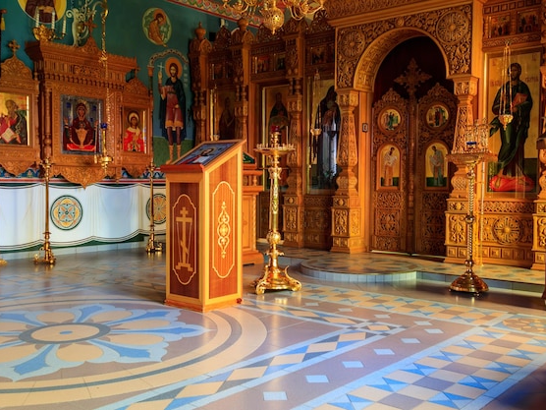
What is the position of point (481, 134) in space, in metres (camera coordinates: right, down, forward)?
(2.52, -0.85, 7.17)

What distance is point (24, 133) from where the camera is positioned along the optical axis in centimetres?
926

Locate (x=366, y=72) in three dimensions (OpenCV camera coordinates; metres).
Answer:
(1.47, -2.08, 9.35)

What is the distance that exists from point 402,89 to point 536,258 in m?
3.29

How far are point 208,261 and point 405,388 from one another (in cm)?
247

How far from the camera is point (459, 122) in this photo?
26.7 feet

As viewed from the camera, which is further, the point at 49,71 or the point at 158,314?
the point at 49,71

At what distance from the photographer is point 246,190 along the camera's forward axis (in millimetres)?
8506

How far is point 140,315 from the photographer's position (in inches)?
209

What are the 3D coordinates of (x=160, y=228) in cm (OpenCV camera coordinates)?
(-212, 44, 1129)

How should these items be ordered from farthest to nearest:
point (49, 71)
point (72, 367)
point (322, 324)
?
point (49, 71)
point (322, 324)
point (72, 367)

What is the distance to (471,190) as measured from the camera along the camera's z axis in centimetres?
661

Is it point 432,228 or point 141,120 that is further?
point 141,120

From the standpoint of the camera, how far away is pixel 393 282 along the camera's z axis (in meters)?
7.22

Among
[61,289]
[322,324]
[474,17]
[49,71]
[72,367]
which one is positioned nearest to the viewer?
[72,367]

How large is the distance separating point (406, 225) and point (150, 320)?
5.19 metres

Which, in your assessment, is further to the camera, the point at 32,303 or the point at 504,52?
the point at 504,52

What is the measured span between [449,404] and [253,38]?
28.6ft

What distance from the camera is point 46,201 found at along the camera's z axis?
884 cm

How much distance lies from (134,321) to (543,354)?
126 inches

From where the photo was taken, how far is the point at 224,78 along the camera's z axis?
11333 millimetres

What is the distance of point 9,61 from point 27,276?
11.7 ft

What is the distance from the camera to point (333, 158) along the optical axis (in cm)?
989
